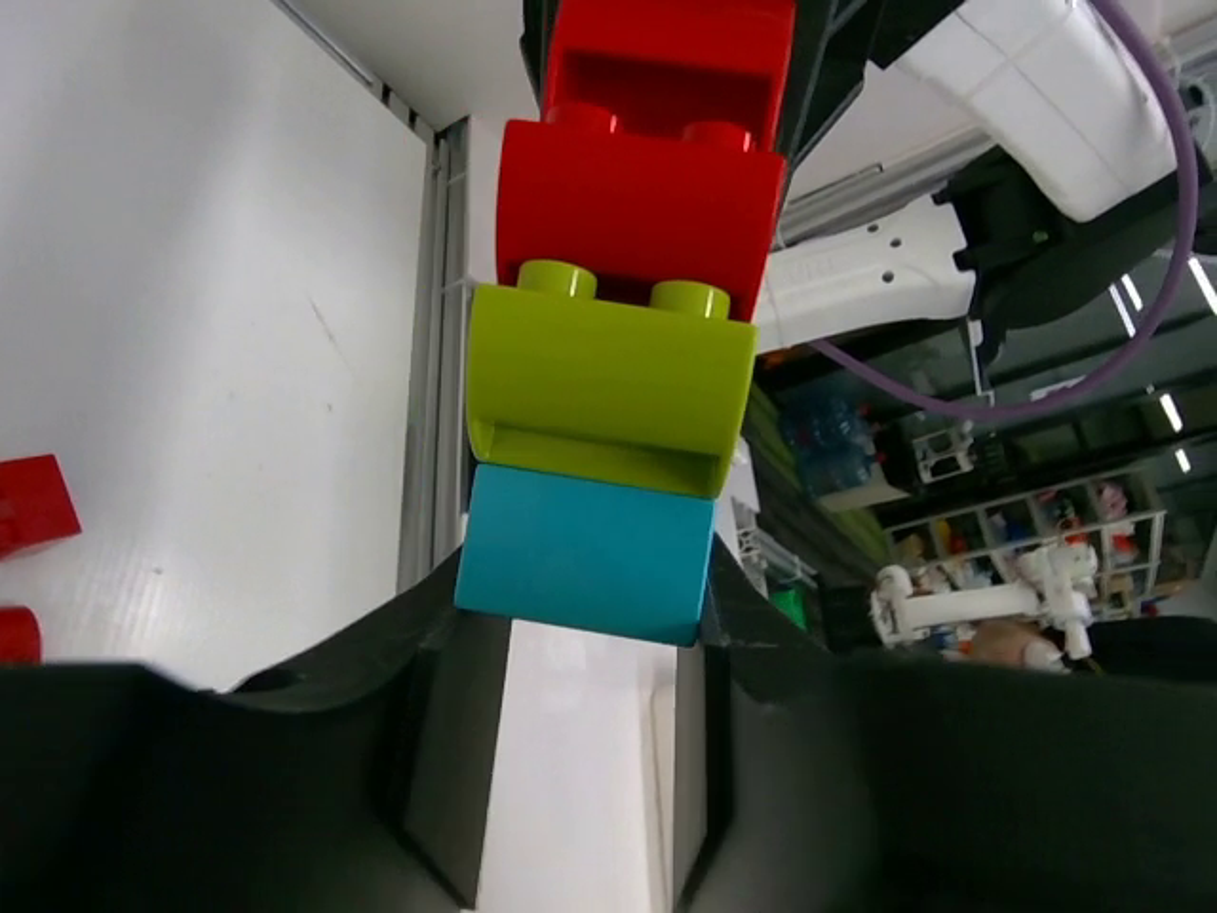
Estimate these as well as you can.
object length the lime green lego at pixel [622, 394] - 1.3 inches
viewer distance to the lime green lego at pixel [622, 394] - 3.5 inches
